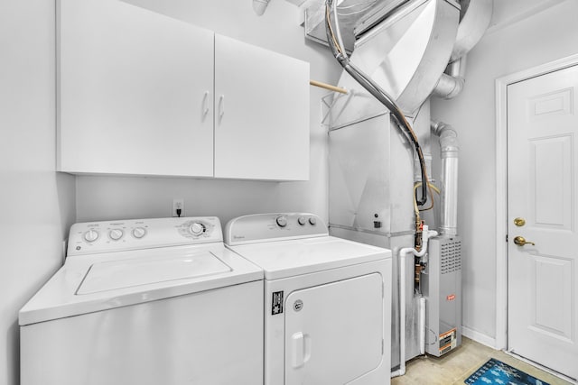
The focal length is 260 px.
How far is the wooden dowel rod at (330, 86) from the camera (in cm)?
200.2
